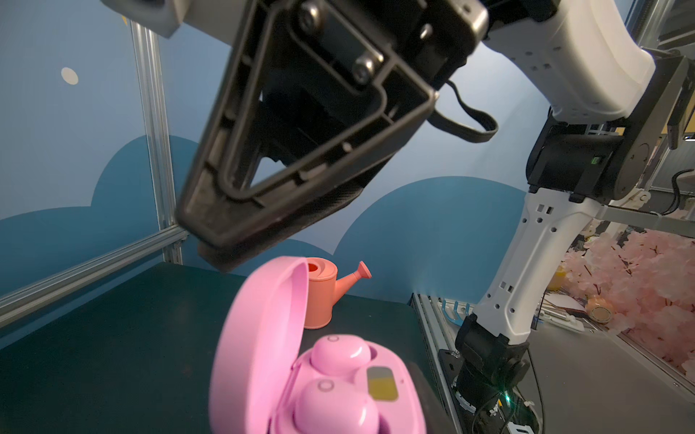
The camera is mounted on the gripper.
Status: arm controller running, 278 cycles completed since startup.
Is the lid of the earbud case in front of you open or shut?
It's open.
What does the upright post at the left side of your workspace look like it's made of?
It looks like it's made of silvery metal, probably aluminium.
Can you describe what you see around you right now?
A pink earbud case with two earbuds in it is close to me, and a salmon-coloured watering can stands behind it on a dark green surface. A black gripper hangs overhead, and a white and black robot arm is on the right. The backdrop is painted in blues with rounded, cloud-like shapes, and there are pale pink blossoms off to the right.
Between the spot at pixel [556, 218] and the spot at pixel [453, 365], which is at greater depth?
The spot at pixel [453, 365].
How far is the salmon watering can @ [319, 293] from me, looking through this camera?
0.469 m.
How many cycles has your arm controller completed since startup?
It has completed 278 cycles since startup.
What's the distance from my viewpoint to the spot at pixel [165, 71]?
0.535 m.
